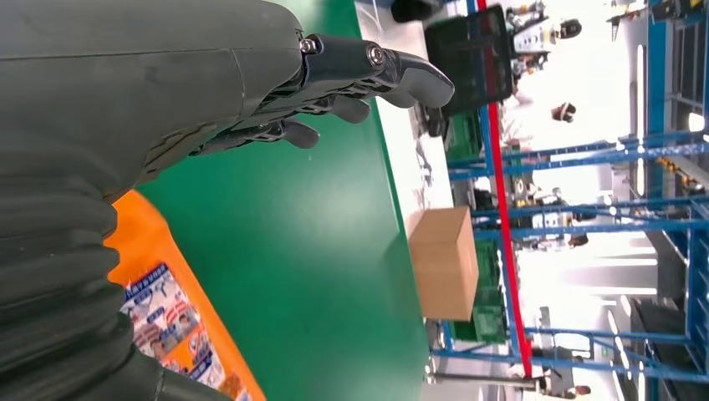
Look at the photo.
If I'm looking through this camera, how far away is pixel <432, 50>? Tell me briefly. The depth is 1.90 meters.
